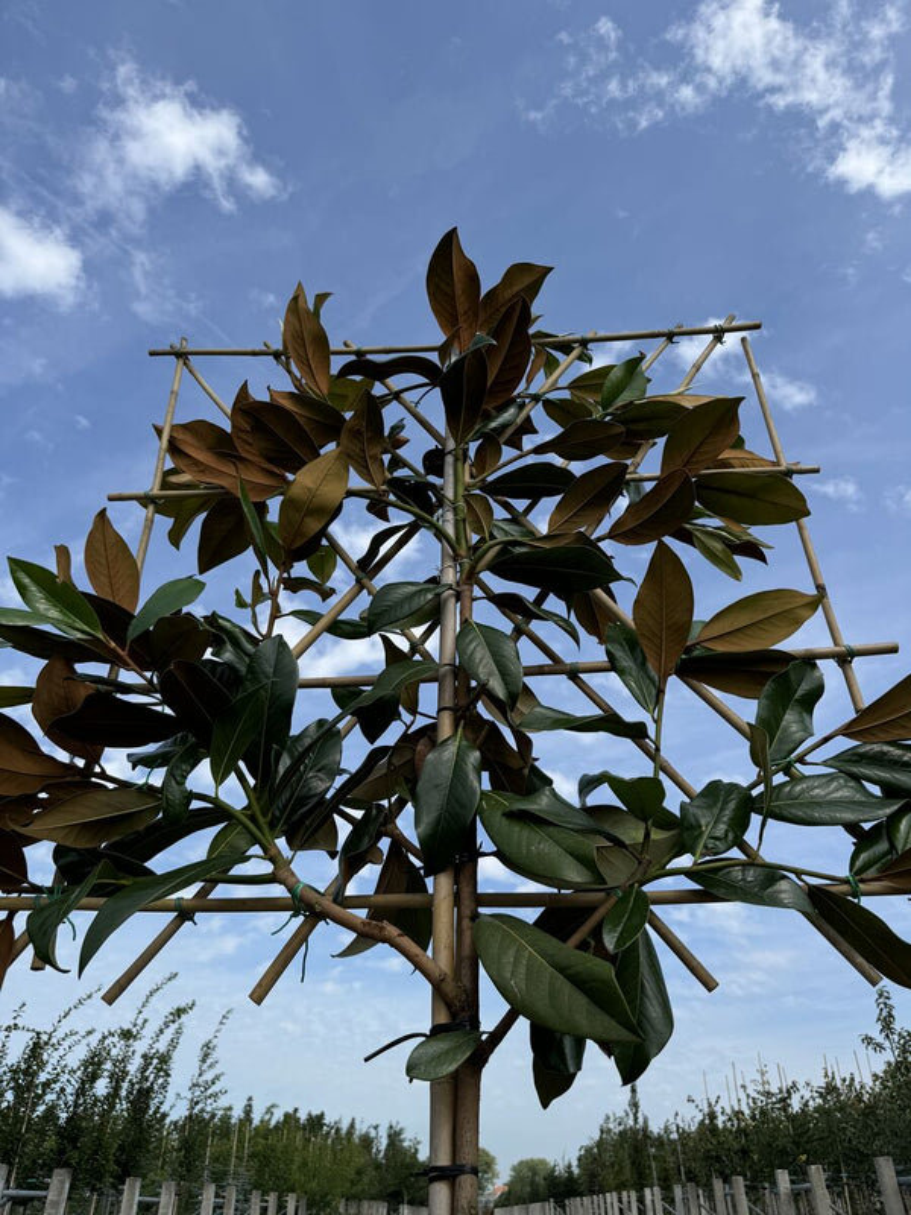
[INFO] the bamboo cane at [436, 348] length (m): 1.18
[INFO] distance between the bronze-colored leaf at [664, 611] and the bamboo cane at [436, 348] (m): 0.86
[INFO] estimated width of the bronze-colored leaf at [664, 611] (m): 0.08
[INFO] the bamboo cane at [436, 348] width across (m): 0.02
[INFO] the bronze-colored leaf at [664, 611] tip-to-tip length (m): 0.18
